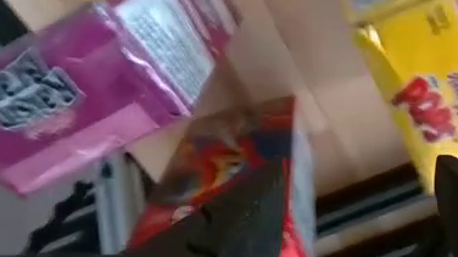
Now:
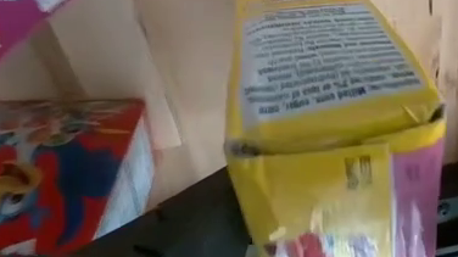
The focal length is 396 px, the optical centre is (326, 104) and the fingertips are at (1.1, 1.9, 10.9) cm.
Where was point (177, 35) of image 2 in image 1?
[308, 38]
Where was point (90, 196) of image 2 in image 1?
[280, 154]
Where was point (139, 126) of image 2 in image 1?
[295, 110]
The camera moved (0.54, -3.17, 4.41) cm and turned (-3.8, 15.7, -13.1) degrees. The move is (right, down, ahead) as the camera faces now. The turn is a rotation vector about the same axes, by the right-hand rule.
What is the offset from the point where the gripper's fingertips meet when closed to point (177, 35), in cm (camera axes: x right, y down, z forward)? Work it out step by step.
In image 1: (308, 38)
Lens distortion: small
Without the rotation = (308, 38) rotated by (3.8, -15.7, 13.1) degrees = (215, -8)
Disparity in y = -8 - 35 = -43 px
Pixels from centre = -8 - 104 = -112 px
Depth = (focal length * move down - pixels from centre * move ahead) / disparity = (396 * (-3.17) - (-112) * 4.41) / (-43) = (-1255.32 - (-493.92)) / (-43) = -761.4 / (-43) = 17.7 cm
Right of the camera = (x - centre x) * depth / focal length = (177 - 326) * 17.7 / 396 = -6.7 cm
Down from the camera = (y - centre y) * depth / focal length = (35 - 104) * 17.7 / 396 = -3.1 cm
Offset = (right, down, depth) - fingertips = (-6.7, -3.1, 17.7) - (1.1, 1.9, 10.9) = (-7.8, -5.0, 6.8) cm
Would the fingertips close on that exact spot? no
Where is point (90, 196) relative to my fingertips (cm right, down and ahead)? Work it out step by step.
In image 1: (280, 154)
Lens distortion: small
Without the rotation = (280, 154) rotated by (3.8, -15.7, 13.1) degrees = (157, 105)
Disparity in y = 105 - 196 = -91 px
Pixels from centre = 105 - 104 = 1 px
Depth = (focal length * move down - pixels from centre * move ahead) / disparity = (396 * (-3.17) - 1 * 4.41) / (-91) = (-1255.32 - 4.41) / (-91) = -1259.73 / (-91) = 13.8 cm
Right of the camera = (x - centre x) * depth / focal length = (90 - 326) * 13.8 / 396 = -8.2 cm
Down from the camera = (y - centre y) * depth / focal length = (196 - 104) * 13.8 / 396 = 3.2 cm
Offset = (right, down, depth) - fingertips = (-8.2, 3.2, 13.8) - (1.1, 1.9, 10.9) = (-9.3, 1.3, 2.9) cm
Would the fingertips close on that exact spot? no
